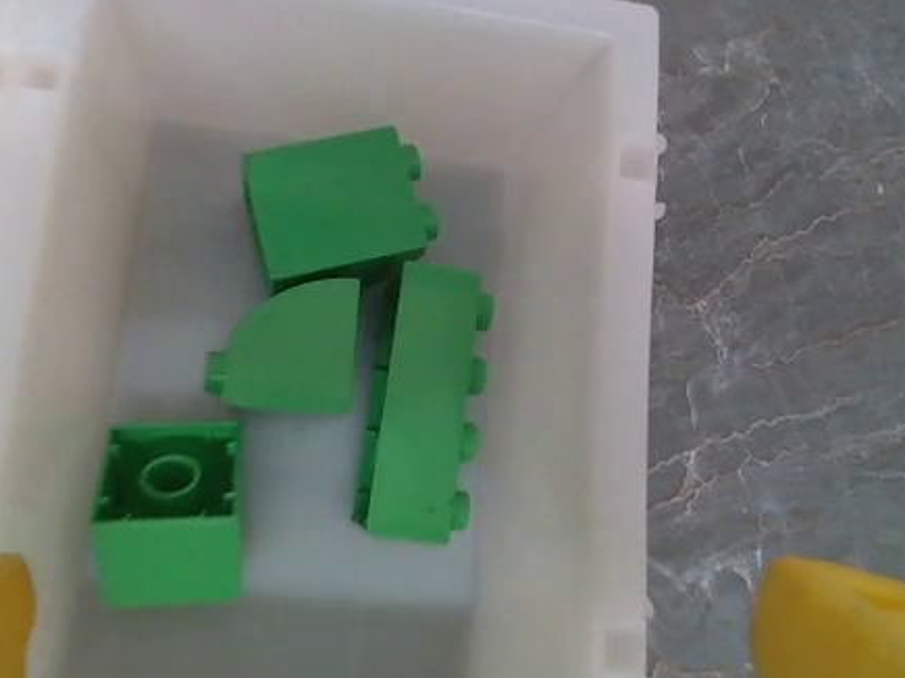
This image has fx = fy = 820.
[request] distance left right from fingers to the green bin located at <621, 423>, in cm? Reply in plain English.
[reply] Relative to the jaws, the side-to-side position of the green bin located at <621, 423> is 4.0 centimeters right.
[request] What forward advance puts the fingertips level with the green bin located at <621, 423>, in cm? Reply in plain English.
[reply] Along where the gripper points, the separation between its tips and the green bin located at <621, 423> is 5.3 centimeters.
